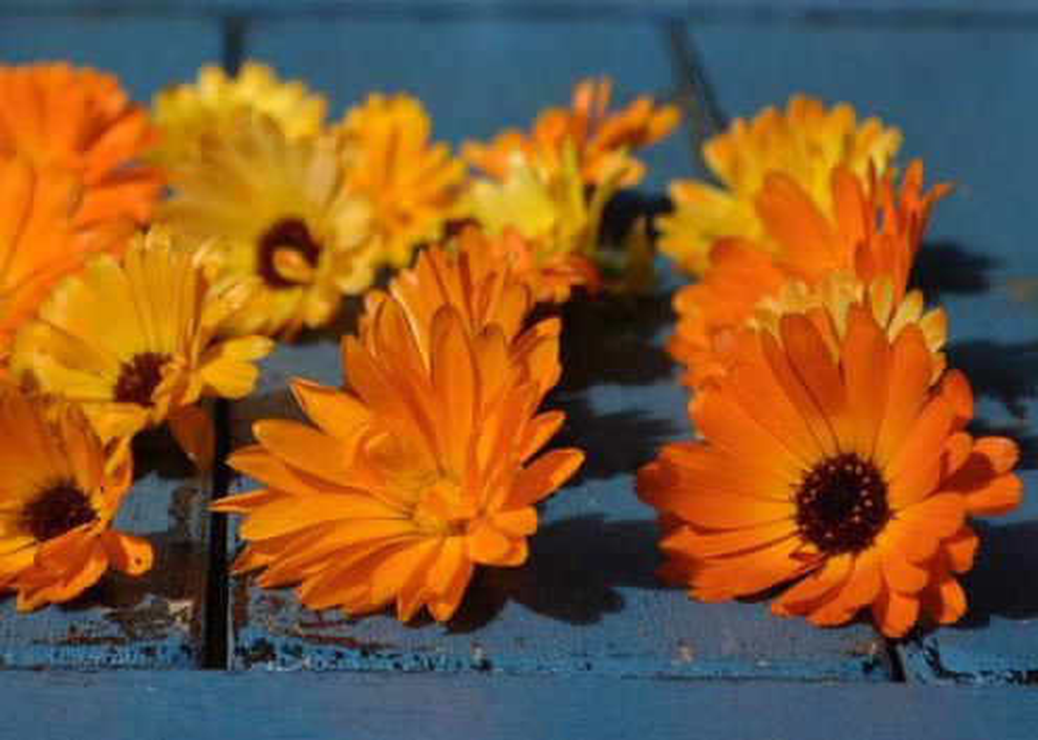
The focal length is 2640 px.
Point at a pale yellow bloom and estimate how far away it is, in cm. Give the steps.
Location: (766, 154)
Opposite edges: (661, 233), (875, 118)
Size in pixels = sqrt((875 - 661)^2 + (233 - 118)^2) = 243 px
Actual size ≈ 4.9 cm
Depth = focal length * actual size / size in pixels = 2640 * 4.9 / 243 = 53.2 cm
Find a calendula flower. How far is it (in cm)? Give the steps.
Location: (831, 479)
Opposite edges: (638, 487), (1011, 466)
Size in pixels = sqrt((1011 - 638)^2 + (487 - 466)^2) = 374 px
Actual size ≈ 6.2 cm
Depth = focal length * actual size / size in pixels = 2640 * 6.2 / 374 = 43.8 cm
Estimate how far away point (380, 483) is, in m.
0.432
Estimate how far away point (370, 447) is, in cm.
43.1
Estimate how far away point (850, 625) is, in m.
0.438
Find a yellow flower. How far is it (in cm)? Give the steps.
Location: (141, 344)
Opposite edges: (17, 334), (267, 353)
Size in pixels = sqrt((267 - 17)^2 + (353 - 334)^2) = 251 px
Actual size ≈ 4.4 cm
Depth = focal length * actual size / size in pixels = 2640 * 4.4 / 251 = 46.3 cm
